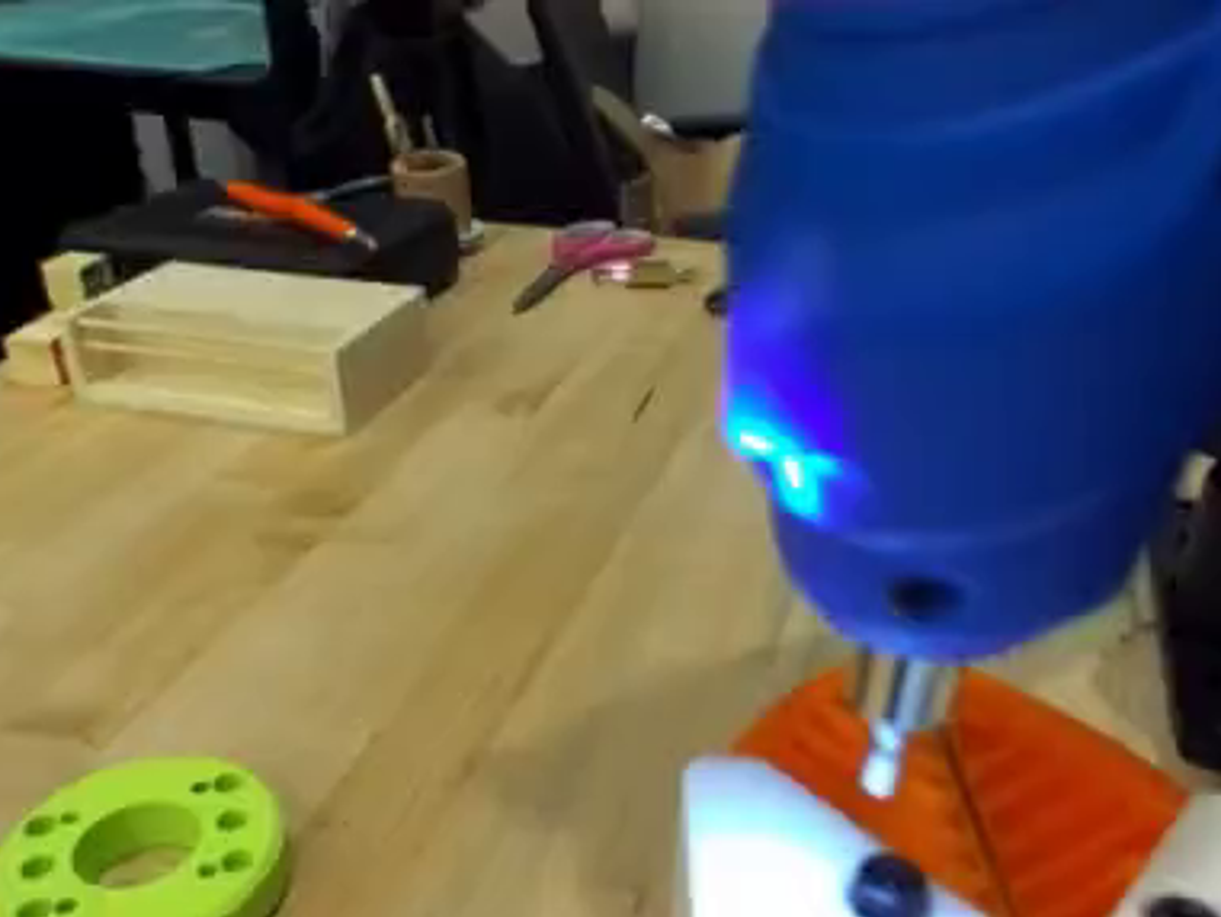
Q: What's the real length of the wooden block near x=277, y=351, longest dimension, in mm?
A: ~206 mm.
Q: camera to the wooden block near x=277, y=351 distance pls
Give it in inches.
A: ~25.7 in.
